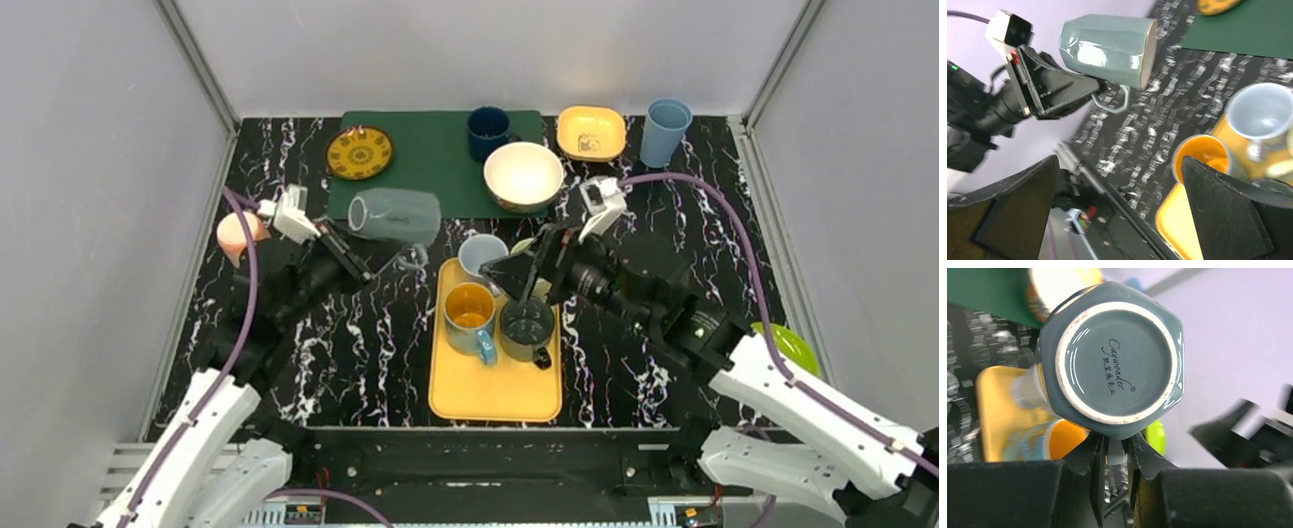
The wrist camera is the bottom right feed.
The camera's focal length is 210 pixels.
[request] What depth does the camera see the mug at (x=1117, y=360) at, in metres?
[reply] 0.080
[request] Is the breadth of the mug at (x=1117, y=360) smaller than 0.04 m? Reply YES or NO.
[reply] NO
